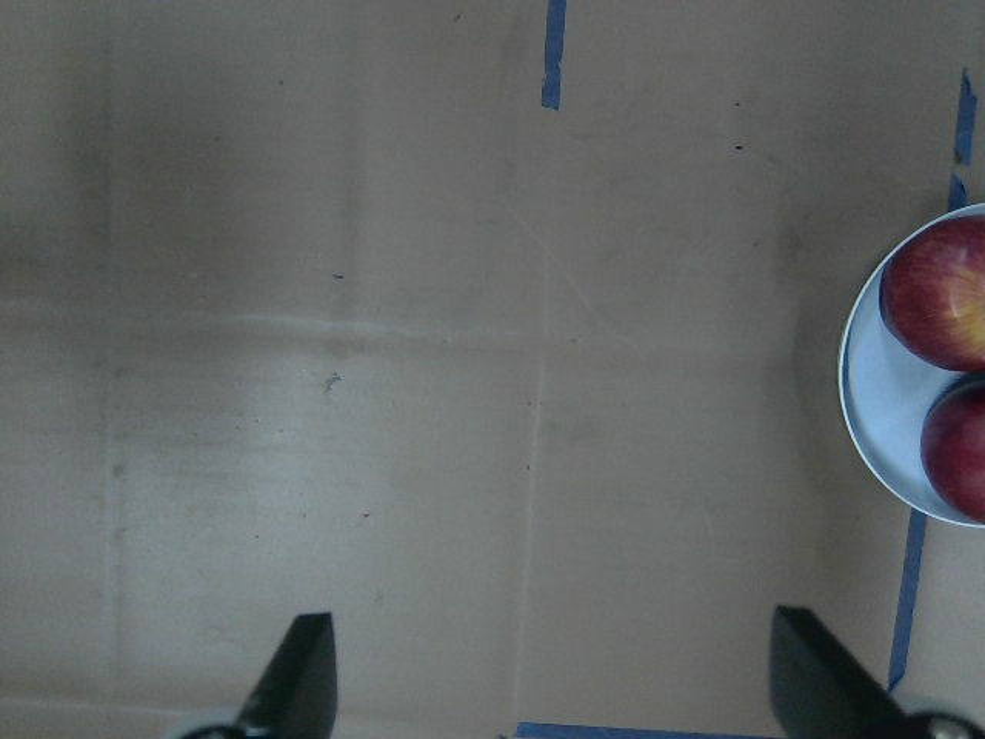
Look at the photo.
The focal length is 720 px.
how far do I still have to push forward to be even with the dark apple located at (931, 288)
About 19.4 centimeters

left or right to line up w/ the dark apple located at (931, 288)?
Right

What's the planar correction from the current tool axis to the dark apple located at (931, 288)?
Right by 19.6 centimeters; up by 7.8 centimeters

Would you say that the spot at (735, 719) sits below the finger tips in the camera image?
Yes

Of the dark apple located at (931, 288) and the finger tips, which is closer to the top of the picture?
The dark apple located at (931, 288)

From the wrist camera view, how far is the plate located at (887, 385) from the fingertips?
About 32.2 centimeters

